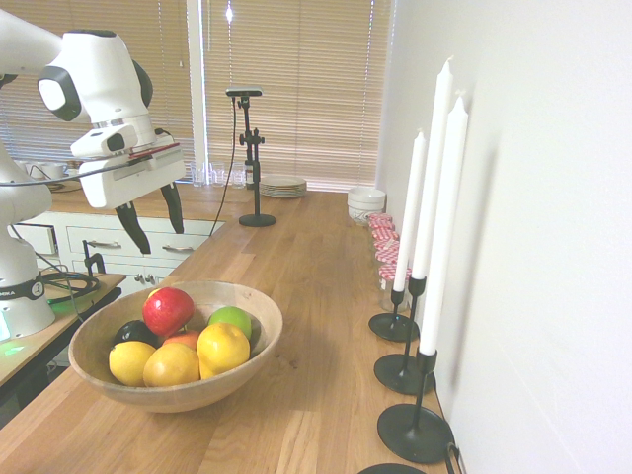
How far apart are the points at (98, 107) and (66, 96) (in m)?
0.055
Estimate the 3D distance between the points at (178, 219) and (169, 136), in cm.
15.5
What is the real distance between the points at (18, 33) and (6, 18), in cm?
3.1
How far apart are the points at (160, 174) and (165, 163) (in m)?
0.025
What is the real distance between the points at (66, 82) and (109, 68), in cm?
7.6
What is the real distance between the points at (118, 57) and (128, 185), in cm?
18.8
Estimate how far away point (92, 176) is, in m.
0.569
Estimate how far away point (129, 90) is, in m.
0.592
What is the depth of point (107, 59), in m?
0.563
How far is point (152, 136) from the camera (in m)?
0.634
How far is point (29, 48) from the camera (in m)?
0.703
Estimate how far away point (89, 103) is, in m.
0.587
